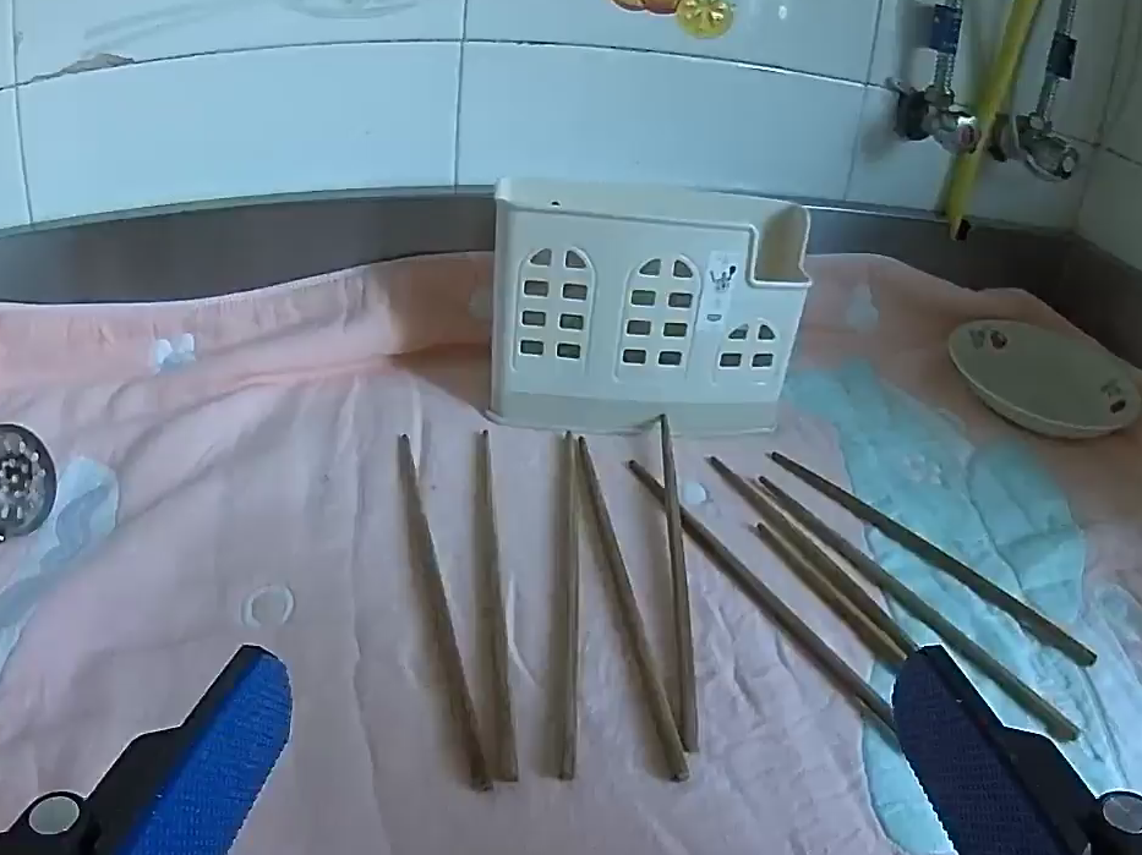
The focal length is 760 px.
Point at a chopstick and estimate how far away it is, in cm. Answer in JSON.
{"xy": [916, 542], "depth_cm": 40.6}
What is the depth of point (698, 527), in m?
0.400
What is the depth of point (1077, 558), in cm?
40.4
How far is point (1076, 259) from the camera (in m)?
0.678
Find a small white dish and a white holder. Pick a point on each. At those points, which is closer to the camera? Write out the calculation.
Small white dish: pixel (1052, 383), depth: about 58.9 cm
White holder: pixel (637, 305), depth: about 42.7 cm
Depths: 42.7 < 58.9
Closer to the camera: white holder
